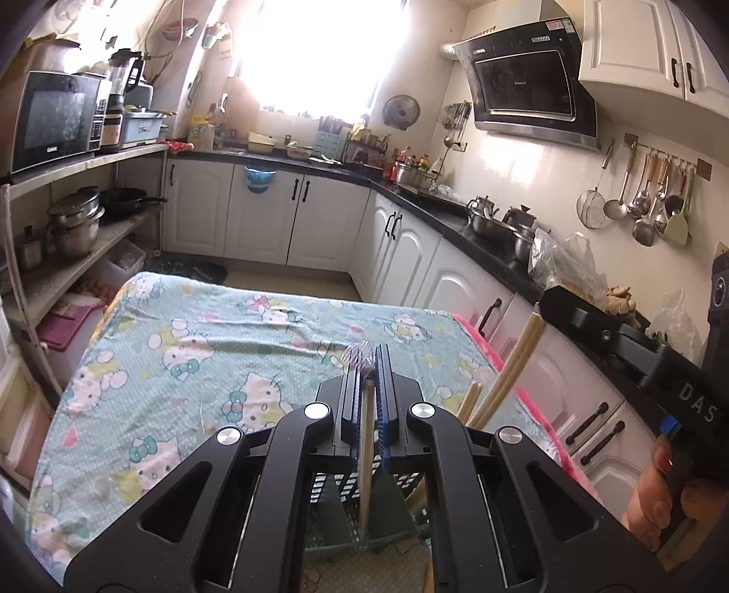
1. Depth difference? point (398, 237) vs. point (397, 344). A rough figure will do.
0.75 m
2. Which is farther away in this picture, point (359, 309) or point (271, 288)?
point (271, 288)
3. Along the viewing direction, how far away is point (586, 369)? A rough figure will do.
0.42 m
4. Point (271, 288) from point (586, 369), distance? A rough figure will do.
1.55 m
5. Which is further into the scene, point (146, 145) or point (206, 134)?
point (206, 134)
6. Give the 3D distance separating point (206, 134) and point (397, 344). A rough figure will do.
1.80 m
